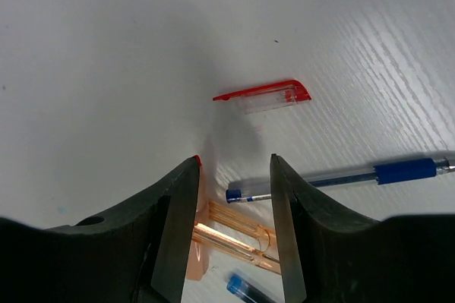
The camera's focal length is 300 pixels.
Operator: After spinning the image a half circle, would the blue pen at column 424, row 168 lie right or left of centre?
a. right b. left
Robot: b
Operator: For someone opposite the camera, to bring the blue cap at column 233, row 194 closer to the blue pen at column 424, row 168, should I say move it to your right or left?
a. left b. right
Robot: a
